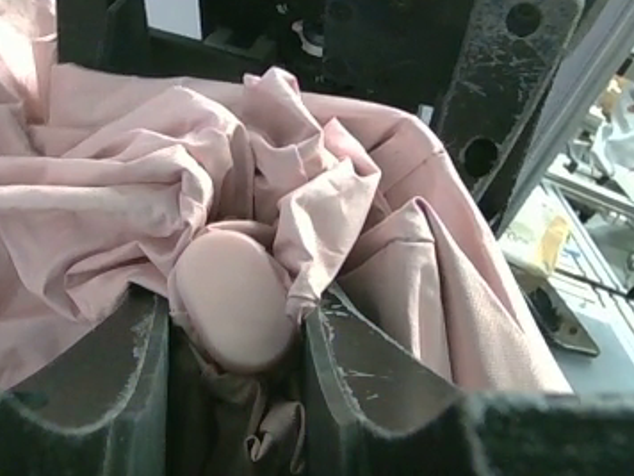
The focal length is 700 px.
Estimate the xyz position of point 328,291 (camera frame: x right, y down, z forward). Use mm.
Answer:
(2, 9, 117)

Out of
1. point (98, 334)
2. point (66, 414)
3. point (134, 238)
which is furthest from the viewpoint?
point (134, 238)

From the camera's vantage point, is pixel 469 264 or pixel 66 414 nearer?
pixel 66 414

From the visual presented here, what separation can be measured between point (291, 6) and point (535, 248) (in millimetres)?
876

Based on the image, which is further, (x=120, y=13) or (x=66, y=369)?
(x=120, y=13)

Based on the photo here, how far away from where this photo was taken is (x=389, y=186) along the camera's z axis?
6.07 inches

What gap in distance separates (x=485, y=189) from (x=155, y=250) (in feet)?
0.323

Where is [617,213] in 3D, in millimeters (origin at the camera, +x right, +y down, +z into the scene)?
(602, -54, 1462)

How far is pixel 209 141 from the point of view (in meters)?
0.132

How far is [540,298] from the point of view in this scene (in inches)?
38.05

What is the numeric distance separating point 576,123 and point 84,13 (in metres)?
0.804

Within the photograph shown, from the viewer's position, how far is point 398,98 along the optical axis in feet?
0.629

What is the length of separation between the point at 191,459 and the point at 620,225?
1.670 m

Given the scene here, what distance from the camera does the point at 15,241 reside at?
0.136 meters

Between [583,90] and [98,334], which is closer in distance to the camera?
[98,334]

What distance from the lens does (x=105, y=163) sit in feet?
0.440

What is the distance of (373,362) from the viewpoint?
89 mm

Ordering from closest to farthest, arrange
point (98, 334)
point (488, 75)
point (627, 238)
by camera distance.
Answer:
point (98, 334)
point (488, 75)
point (627, 238)

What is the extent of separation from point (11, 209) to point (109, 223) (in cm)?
2.2

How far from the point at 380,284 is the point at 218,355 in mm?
40

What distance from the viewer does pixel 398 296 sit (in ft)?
0.458

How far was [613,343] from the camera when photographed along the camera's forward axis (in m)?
0.974

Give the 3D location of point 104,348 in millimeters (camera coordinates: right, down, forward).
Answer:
(-28, 15, 91)
